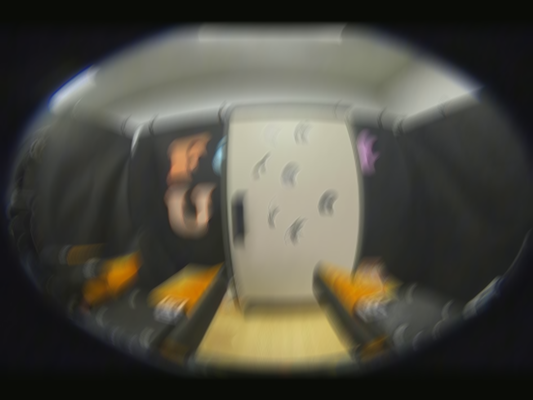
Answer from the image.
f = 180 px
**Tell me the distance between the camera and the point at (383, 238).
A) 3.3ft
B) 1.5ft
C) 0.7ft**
A

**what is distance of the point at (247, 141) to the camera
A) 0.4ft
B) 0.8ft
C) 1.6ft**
C

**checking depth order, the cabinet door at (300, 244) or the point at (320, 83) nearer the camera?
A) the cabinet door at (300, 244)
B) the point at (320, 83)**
A

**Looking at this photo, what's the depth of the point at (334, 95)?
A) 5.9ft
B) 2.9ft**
A

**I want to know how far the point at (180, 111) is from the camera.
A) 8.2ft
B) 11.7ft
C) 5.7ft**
C

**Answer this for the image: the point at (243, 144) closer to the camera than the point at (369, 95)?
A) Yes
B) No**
A

